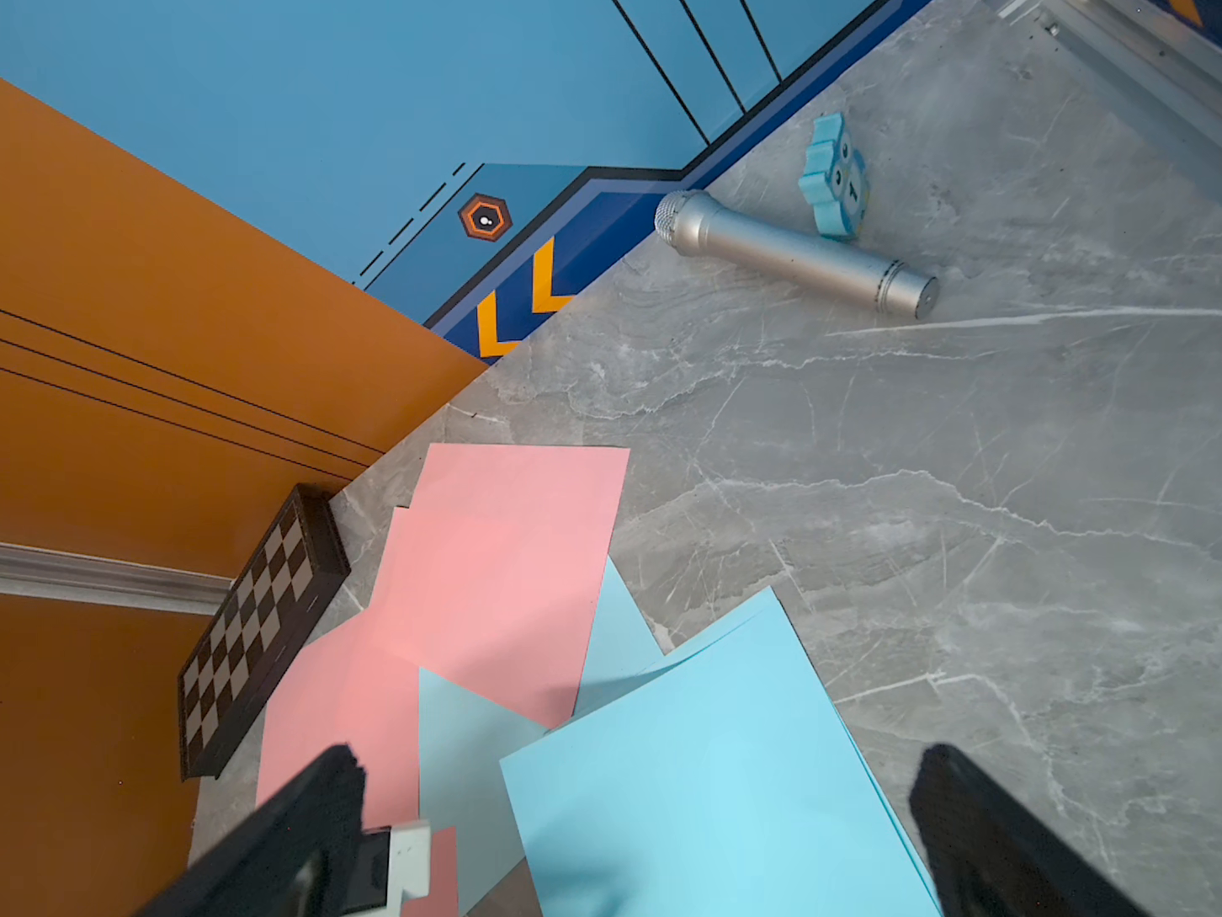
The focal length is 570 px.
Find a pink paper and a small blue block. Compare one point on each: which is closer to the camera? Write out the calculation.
Pink paper: pixel (491, 572), depth ≈ 52.8 cm
Small blue block: pixel (833, 182), depth ≈ 36.2 cm
Compare the depths: 36.2 < 52.8
Closer: small blue block
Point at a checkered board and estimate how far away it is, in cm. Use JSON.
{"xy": [289, 582], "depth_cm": 67.6}
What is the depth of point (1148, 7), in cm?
38.0
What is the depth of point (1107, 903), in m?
0.062
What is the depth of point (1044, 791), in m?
0.260
